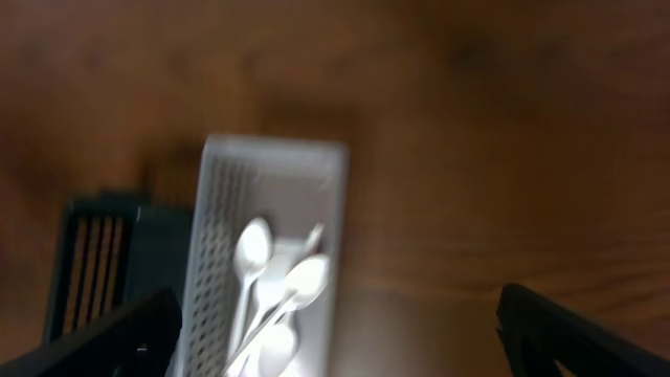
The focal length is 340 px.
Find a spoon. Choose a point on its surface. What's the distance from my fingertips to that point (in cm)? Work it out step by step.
Where the fingertips would meet: pixel (331, 311), depth ~ 9.5 cm
Spoon: pixel (252, 250), depth ~ 37.1 cm
Ahead = object depth - fingertip depth = 37.1 - 9.5 = 27.6 cm
Right of the fingertips ~ -8.6 cm
Down from the fingertips ~ 3.5 cm
Straight-line distance = sqrt(ahead**2 + right**2 + down**2) = sqrt(27.6**2 + (-8.6)**2 + 3.5**2) = 29.1 cm
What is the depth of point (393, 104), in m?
0.38
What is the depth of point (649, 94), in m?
0.35
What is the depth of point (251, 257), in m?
0.37
